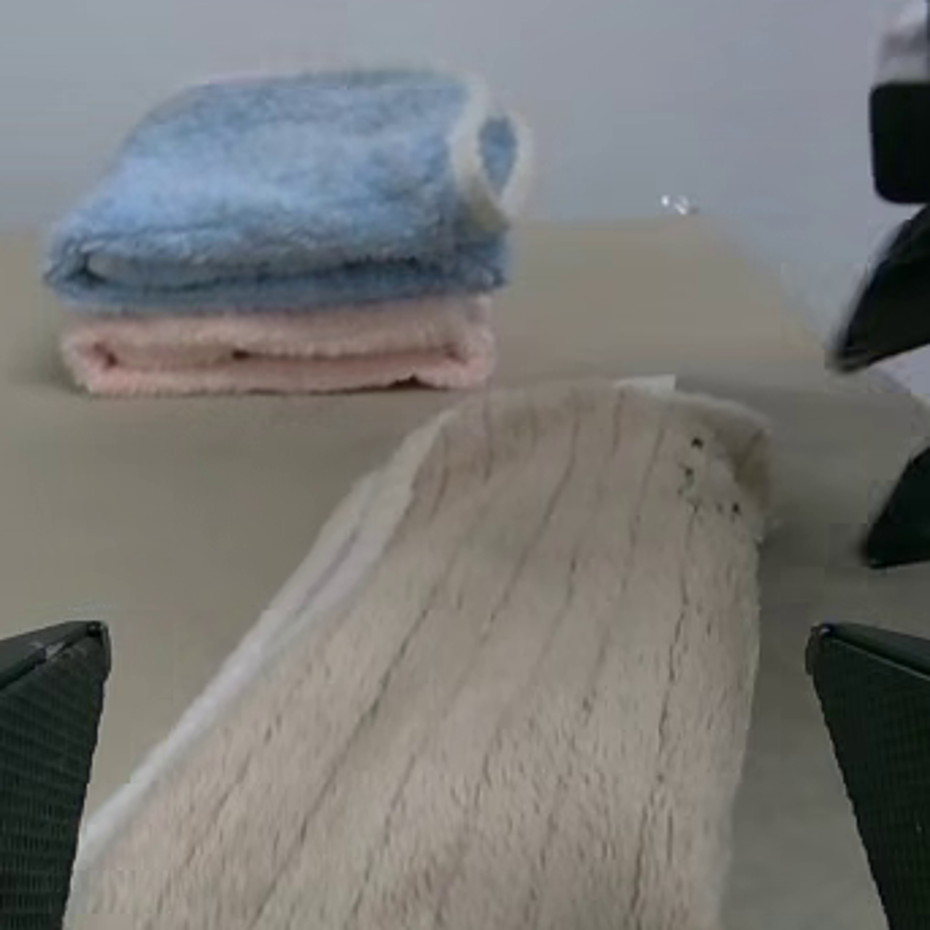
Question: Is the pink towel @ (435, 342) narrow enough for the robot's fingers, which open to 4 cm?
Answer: yes

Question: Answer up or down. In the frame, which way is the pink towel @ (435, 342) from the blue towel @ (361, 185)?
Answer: down

